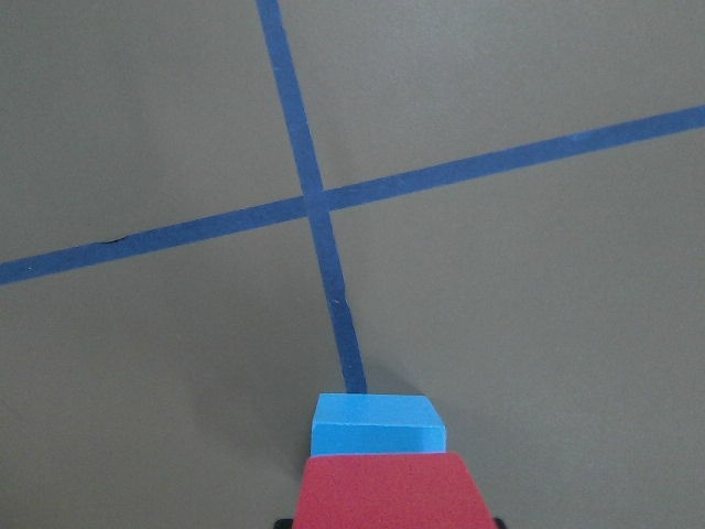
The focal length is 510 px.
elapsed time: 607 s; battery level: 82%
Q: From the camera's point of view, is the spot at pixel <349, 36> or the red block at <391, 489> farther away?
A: The spot at pixel <349, 36>, it's more distant.
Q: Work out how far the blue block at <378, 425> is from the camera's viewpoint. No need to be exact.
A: 19 cm.
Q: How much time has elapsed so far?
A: 607 s
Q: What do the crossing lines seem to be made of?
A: They look like strips of blue adhesive tape.
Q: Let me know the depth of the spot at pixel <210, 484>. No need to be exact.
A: Around 24 cm.
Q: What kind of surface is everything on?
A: A plain grey, flat surface.
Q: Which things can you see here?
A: I can see a red block, a blue block, two crossing blue lines and a bit of something dark at the bottom edge.
